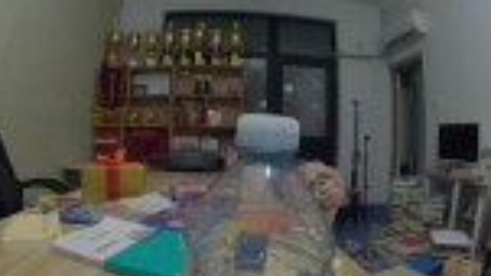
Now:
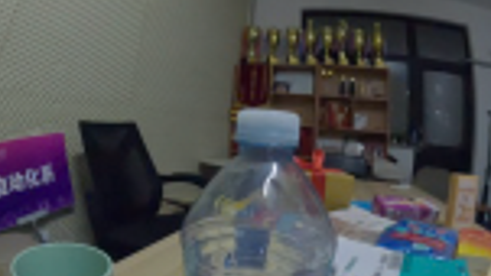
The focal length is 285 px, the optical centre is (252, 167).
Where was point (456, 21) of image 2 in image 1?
[325, 17]
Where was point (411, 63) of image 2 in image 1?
[271, 59]
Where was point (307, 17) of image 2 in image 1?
[169, 19]
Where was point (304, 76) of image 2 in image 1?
[161, 77]
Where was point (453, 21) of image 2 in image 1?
[321, 17]
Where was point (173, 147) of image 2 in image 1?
[36, 154]
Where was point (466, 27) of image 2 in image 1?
[335, 22]
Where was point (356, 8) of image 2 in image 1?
[218, 8]
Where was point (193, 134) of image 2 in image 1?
[54, 140]
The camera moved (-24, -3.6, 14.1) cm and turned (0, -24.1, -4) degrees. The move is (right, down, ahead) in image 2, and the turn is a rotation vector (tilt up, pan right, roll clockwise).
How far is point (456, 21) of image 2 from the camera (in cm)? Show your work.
In image 1: (325, 17)
Lens distortion: too large to triangulate
Depth ≈ 267.5 cm
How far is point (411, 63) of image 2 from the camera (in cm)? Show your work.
In image 1: (271, 59)
Lens distortion: too large to triangulate
Depth ≈ 304.5 cm
